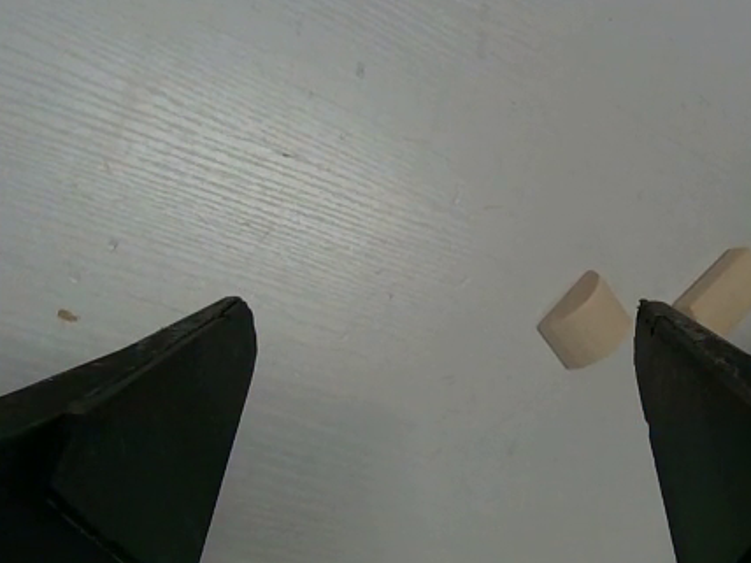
[request] With a barrier placed midway between the pale tan block @ x=718, y=300 and the rounded tan block @ x=586, y=327, which side of it in the image, right or left, would the arm reach to grab the rounded tan block @ x=586, y=327?
[reply] left
[request] If the robot shifts sideways to the camera's left, does it go away from or toward the rounded tan block @ x=586, y=327?
[reply] away from
[request] Would a sideways shift to the camera's right take the gripper away from or toward the pale tan block @ x=718, y=300?
[reply] toward
